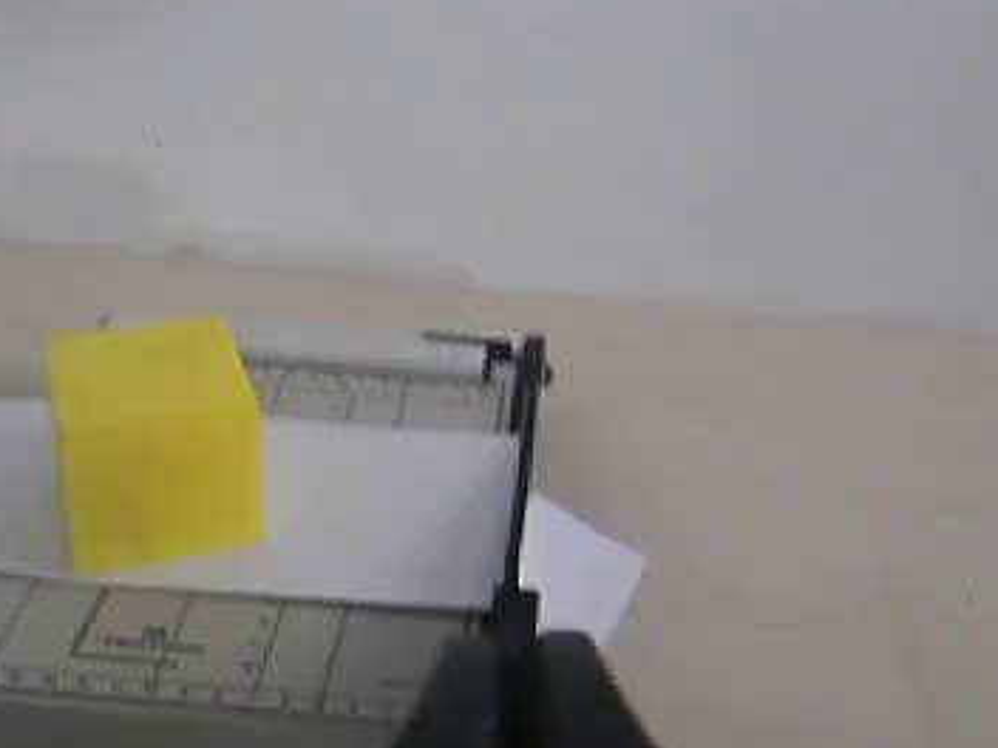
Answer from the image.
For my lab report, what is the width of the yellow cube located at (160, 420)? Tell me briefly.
About 6.1 cm across.
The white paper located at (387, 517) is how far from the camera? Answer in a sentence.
It's 49.3 cm away.
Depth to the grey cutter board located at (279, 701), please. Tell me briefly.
Around 41.2 cm.
